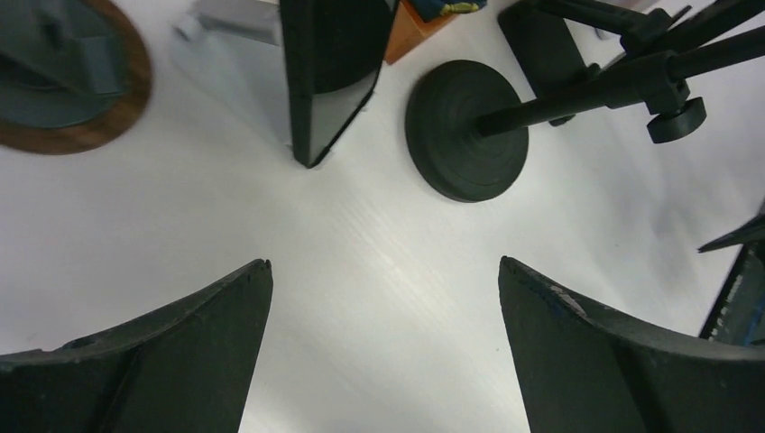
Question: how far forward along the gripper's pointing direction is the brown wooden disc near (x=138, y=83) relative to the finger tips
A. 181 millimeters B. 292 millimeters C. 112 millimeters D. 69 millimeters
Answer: C

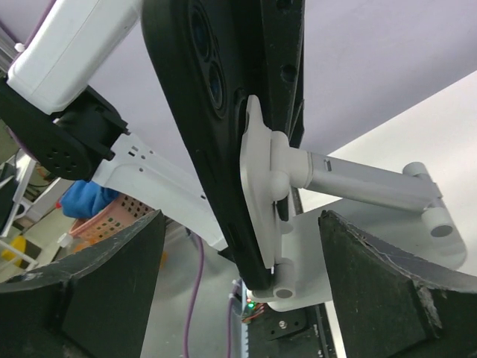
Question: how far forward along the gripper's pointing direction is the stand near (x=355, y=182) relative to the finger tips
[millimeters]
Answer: 13 millimeters.

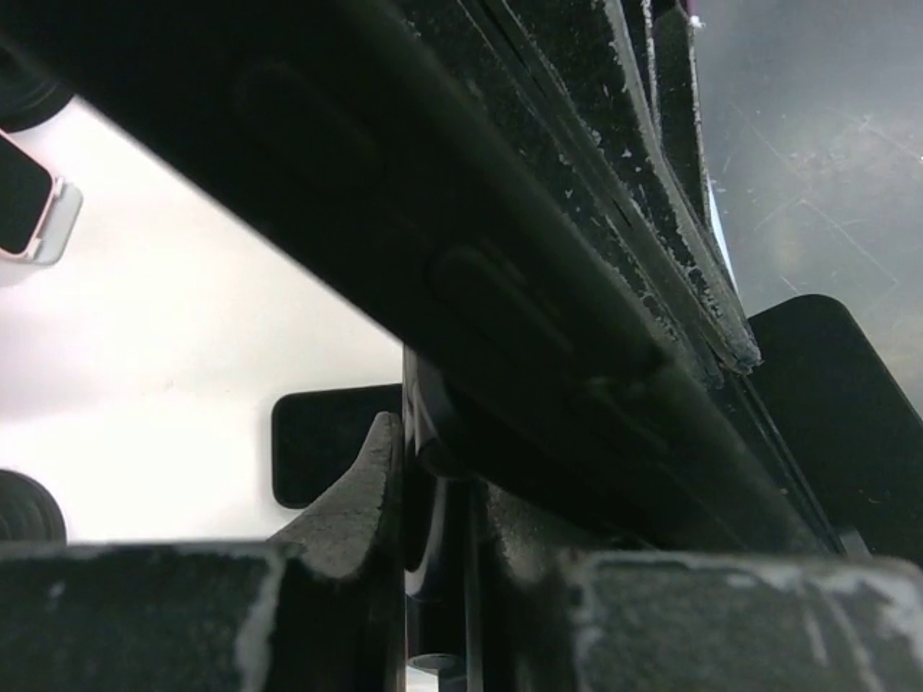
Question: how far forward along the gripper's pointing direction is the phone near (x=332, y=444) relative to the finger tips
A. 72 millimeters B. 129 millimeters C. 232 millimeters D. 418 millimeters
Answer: B

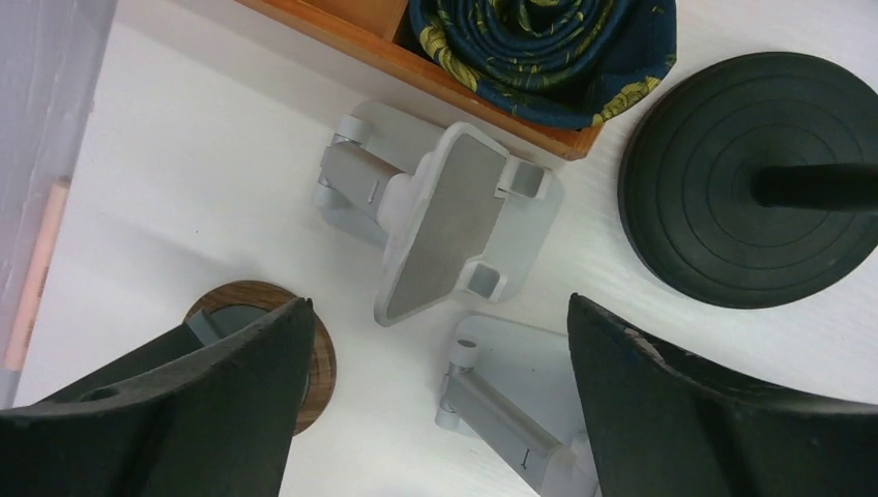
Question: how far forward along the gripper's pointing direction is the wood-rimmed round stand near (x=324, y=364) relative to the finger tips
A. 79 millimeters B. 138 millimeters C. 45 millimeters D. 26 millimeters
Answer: D

